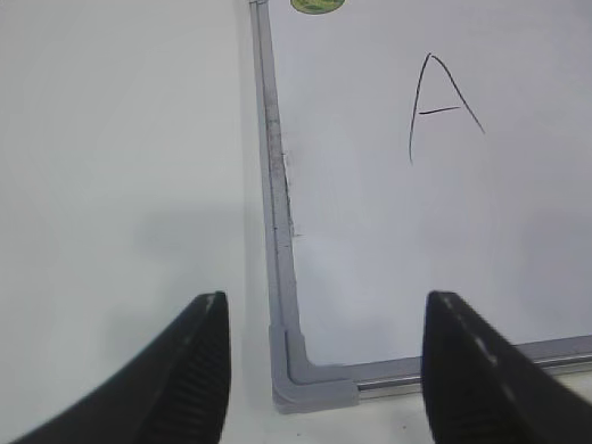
more remote of pixel (584, 344) and pixel (289, 105)	pixel (289, 105)
nearer the camera, pixel (314, 65) or pixel (229, 238)	pixel (229, 238)
pixel (547, 50)/pixel (208, 263) farther from lens	pixel (547, 50)
pixel (519, 138) distance to camera (cm)	42
